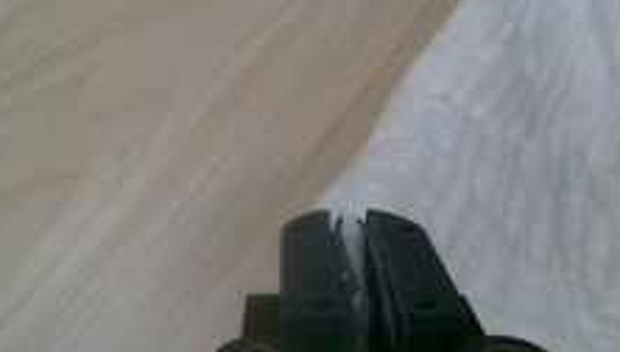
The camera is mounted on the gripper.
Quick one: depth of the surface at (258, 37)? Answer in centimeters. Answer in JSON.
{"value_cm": 21.1}
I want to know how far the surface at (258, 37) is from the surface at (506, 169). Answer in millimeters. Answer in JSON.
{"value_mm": 93}
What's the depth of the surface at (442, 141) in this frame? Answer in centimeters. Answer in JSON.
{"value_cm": 18.8}
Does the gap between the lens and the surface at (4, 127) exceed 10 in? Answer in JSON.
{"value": false}
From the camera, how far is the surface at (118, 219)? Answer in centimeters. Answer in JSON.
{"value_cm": 15.4}
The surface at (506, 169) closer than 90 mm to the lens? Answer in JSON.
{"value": false}
